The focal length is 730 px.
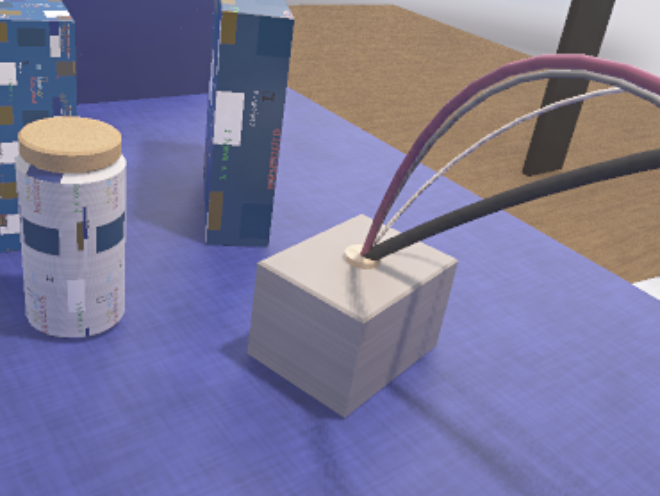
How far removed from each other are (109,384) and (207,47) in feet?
2.725

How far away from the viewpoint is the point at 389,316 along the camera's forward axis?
48.0 centimetres

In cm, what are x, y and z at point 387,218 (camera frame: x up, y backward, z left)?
(3.1, -76.5, -6.1)

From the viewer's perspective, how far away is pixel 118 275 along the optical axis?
0.520m

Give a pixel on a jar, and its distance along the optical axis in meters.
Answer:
(72, 225), 0.472 meters

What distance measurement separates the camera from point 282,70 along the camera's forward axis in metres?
0.593

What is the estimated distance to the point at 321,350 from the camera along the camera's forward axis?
483 millimetres

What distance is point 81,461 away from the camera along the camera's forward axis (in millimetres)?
430

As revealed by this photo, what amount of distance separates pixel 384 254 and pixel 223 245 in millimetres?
214

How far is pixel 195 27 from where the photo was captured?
3.838 feet

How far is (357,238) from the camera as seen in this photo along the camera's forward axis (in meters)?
0.544

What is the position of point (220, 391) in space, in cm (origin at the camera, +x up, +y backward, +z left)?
(-9.8, -49.8, 7.5)

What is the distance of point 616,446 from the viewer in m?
0.507

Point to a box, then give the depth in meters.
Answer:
(245, 107), 0.604 meters
